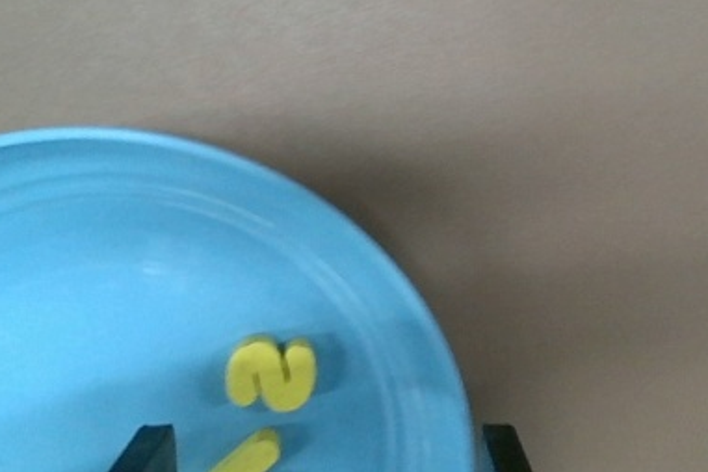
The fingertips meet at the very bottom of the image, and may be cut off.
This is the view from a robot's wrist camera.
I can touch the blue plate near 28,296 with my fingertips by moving 8cm left, 3cm up and 3cm forward.
